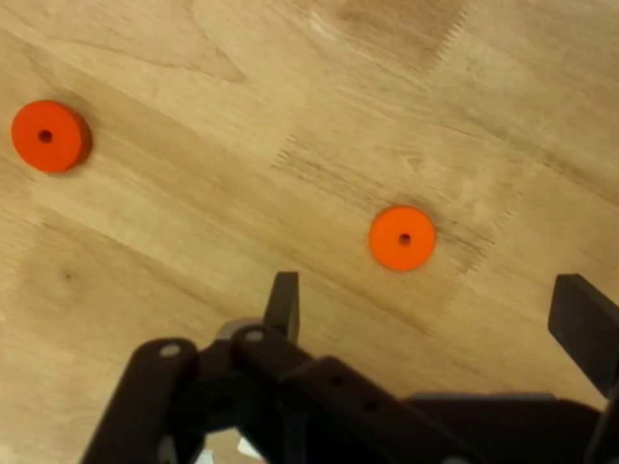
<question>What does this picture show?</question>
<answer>Two orange discs with small center holes lie on a light wooden surface, with dark gripper parts along the bottom and right of the view.</answer>
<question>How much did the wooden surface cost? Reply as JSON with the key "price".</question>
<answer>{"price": "can't tell from the photo"}</answer>
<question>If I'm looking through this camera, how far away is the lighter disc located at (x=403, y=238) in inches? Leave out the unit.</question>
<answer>10.6</answer>
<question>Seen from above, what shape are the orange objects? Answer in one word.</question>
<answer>Round</answer>
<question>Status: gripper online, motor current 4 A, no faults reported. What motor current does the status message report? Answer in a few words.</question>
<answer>4 A</answer>
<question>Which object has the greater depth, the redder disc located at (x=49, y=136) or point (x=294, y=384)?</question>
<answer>redder disc located at (x=49, y=136)</answer>
